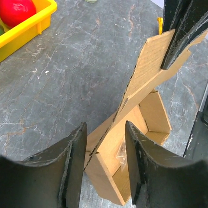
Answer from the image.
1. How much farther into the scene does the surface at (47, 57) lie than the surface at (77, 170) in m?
0.293 metres
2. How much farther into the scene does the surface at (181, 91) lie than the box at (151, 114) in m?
0.111 metres
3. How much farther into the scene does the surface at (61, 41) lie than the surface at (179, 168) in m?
0.378 metres
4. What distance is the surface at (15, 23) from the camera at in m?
0.358 metres
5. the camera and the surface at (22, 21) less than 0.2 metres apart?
Nope
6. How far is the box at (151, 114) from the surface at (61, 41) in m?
0.278 metres
